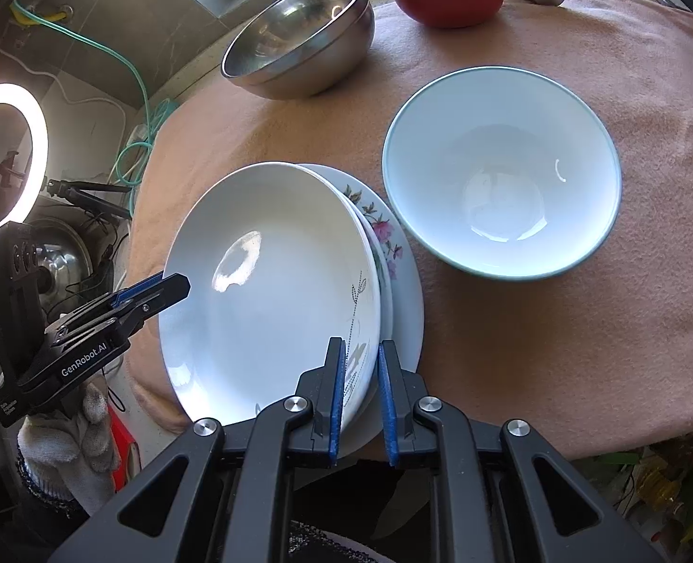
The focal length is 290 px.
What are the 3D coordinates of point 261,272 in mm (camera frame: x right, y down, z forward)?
(-56, -5, 188)

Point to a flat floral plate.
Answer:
(388, 253)

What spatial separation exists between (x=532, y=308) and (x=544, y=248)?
4.7cm

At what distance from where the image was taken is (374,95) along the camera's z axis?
0.194 meters

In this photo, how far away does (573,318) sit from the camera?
0.122 m

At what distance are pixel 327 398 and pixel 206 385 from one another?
0.138 metres

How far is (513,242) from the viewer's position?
11.9 cm

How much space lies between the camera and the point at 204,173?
0.913 feet

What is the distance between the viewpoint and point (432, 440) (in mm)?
68

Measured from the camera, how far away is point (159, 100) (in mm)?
472

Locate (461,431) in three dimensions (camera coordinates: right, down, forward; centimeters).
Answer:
(3.0, 4.0, 6.5)

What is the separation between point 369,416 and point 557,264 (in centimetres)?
11.3

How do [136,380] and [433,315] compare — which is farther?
[136,380]

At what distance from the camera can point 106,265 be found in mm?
471

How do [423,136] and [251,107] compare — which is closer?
[423,136]

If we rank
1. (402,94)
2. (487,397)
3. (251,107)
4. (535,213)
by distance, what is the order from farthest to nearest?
1. (251,107)
2. (402,94)
3. (487,397)
4. (535,213)

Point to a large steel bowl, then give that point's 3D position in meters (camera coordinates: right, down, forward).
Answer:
(303, 50), at (-0.030, -0.154, 0.148)

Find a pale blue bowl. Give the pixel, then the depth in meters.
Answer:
(502, 173), 0.126 meters

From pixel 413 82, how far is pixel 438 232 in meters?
0.145

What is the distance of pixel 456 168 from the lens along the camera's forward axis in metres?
0.133
